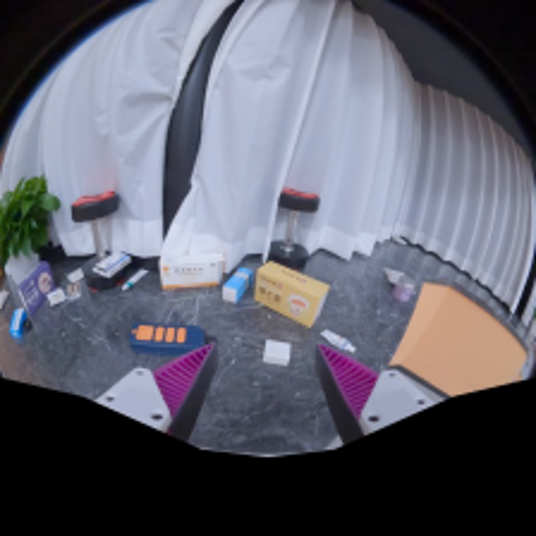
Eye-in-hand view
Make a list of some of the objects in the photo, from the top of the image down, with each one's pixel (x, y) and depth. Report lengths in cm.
1. blue and white box: [111, 264], 47.1 cm
2. white and orange box: [195, 269], 56.1 cm
3. blue and white box: [240, 283], 56.4 cm
4. yellow cardboard box: [285, 290], 50.3 cm
5. dark blue power strip: [147, 338], 35.1 cm
6. white small box: [276, 352], 39.6 cm

